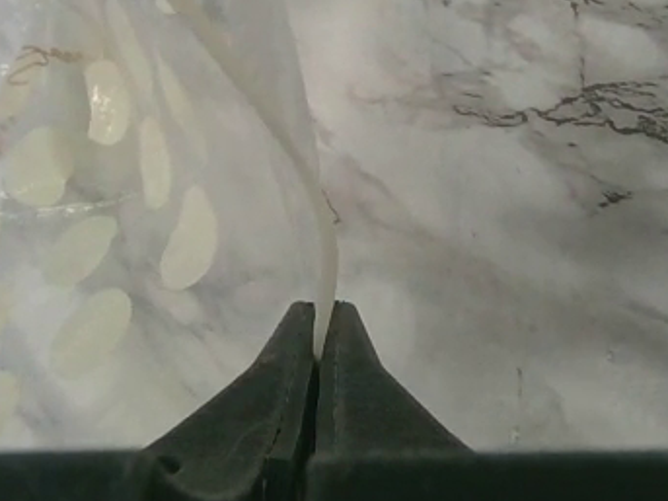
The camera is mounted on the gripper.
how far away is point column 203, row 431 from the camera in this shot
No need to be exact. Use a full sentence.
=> Point column 203, row 431 has a depth from the camera of 9 cm.
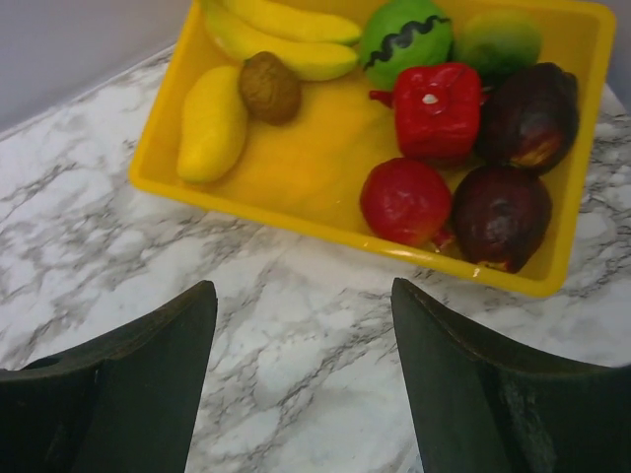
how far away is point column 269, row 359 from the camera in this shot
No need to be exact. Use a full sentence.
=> Point column 269, row 359 has a depth from the camera of 36 cm.
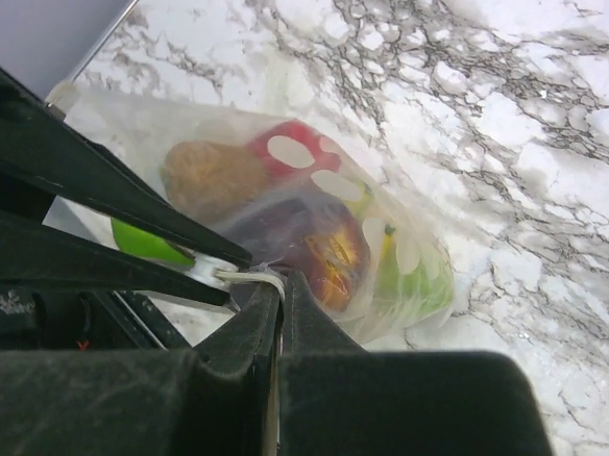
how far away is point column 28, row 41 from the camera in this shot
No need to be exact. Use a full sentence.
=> Point column 28, row 41 has a depth from the camera of 50 cm.
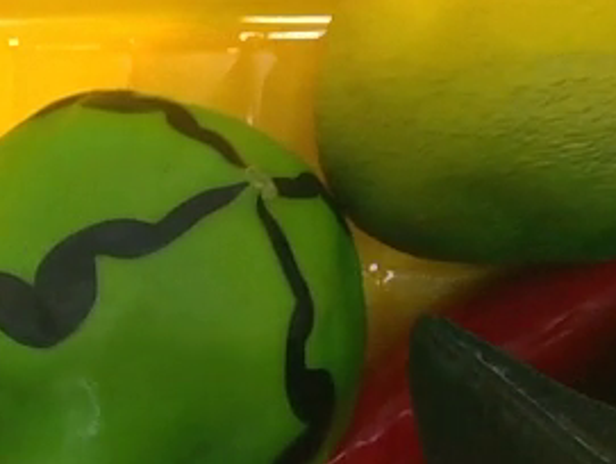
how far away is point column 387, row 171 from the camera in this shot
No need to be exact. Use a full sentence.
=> Point column 387, row 171 has a depth from the camera of 15 cm.
